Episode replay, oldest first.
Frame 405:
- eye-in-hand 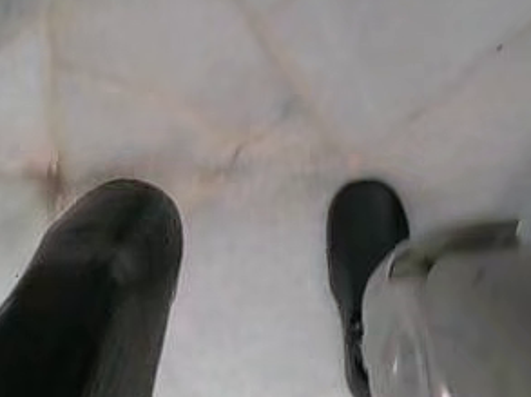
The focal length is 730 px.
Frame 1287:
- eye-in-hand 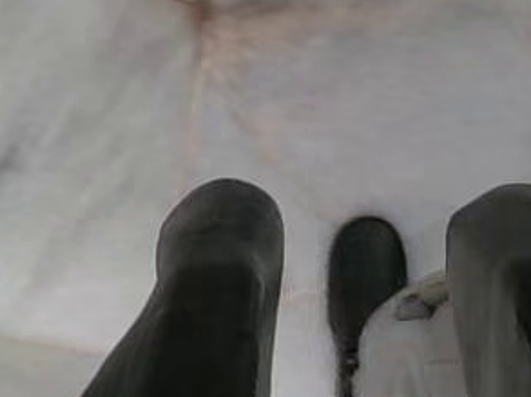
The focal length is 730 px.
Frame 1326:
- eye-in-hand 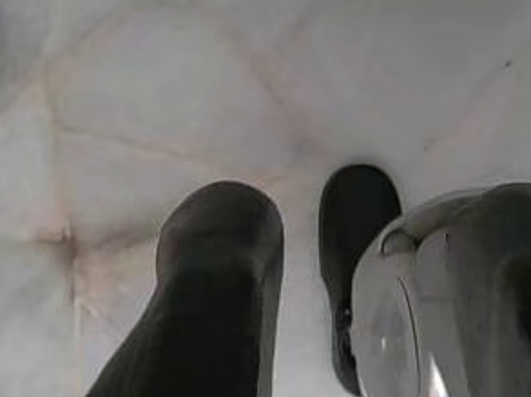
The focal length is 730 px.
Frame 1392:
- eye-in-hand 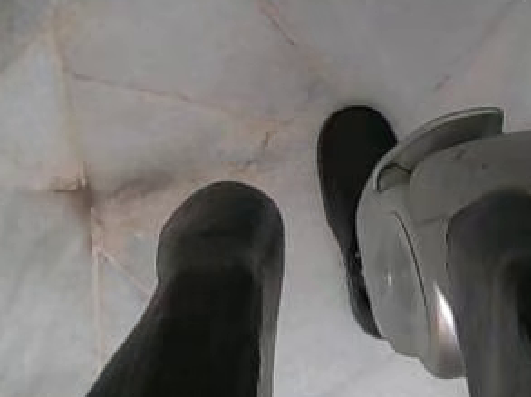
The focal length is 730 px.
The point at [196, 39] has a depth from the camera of 23 inches.
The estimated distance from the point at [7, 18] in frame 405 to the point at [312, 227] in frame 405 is 12 inches.
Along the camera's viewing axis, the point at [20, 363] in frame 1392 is 25 inches out.
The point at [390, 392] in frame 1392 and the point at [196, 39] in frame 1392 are 13 inches apart.
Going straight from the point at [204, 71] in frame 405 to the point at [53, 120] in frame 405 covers 5 inches.
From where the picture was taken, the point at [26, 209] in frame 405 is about 25 inches away.
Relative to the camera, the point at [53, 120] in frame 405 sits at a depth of 24 inches.
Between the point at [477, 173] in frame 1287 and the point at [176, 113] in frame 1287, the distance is 10 inches.
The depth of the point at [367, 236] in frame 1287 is 24 inches.
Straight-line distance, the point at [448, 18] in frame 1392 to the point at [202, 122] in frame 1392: 8 inches.
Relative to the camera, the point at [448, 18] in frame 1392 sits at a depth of 23 inches.
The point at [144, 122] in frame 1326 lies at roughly 24 inches from the camera.
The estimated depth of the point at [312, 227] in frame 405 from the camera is 24 inches.
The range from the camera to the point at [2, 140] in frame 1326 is 24 inches.
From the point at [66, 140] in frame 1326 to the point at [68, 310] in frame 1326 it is 6 inches.
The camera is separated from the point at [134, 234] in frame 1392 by 24 inches.
